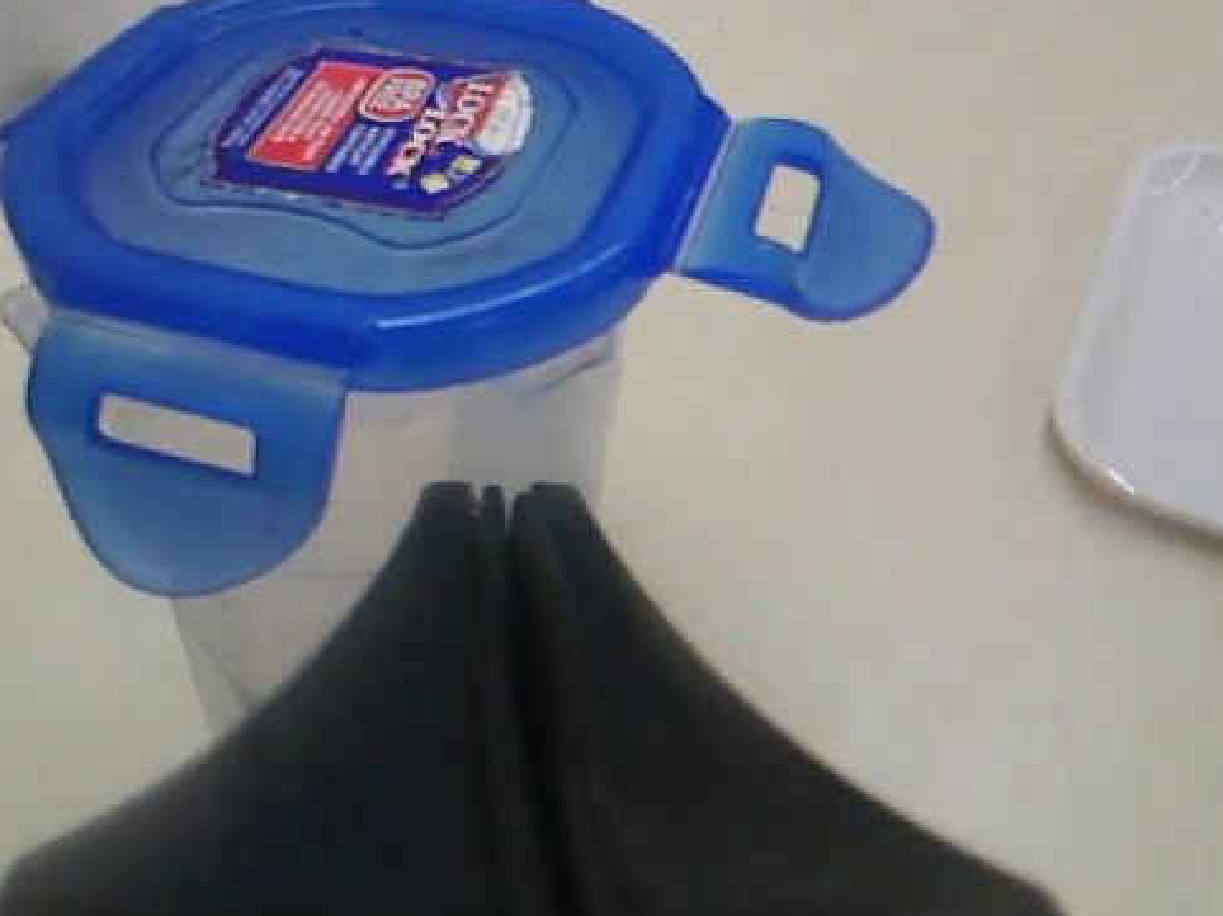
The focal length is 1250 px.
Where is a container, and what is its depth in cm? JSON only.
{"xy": [341, 224], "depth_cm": 14.0}
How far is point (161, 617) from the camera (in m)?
0.307
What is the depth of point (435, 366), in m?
0.127
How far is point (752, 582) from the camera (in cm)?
31.4
